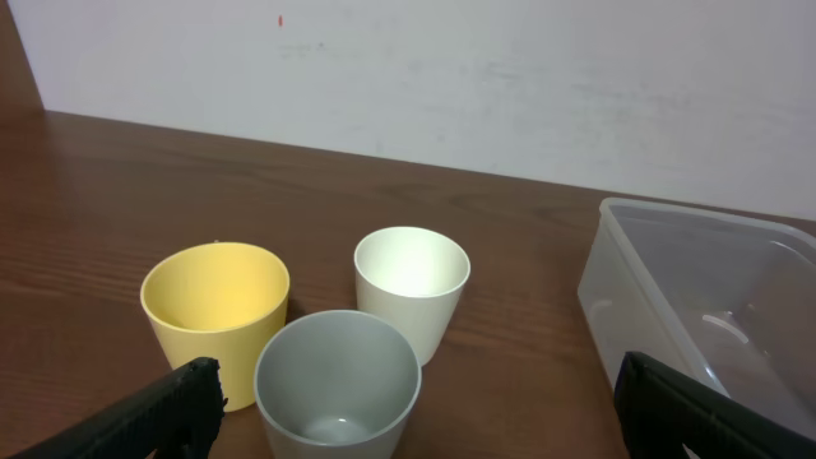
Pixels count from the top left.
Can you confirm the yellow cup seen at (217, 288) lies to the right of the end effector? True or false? False
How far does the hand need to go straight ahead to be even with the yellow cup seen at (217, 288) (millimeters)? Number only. 154
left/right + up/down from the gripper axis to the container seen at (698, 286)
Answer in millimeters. right 267, down 143
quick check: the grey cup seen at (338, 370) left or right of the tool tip left
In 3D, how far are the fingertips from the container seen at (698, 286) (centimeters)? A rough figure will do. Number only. 39
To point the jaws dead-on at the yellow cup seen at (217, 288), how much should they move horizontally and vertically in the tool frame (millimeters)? left 127, down 80
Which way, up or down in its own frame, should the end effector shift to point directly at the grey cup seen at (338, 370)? down
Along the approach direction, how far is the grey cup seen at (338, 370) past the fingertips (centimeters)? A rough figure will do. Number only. 11
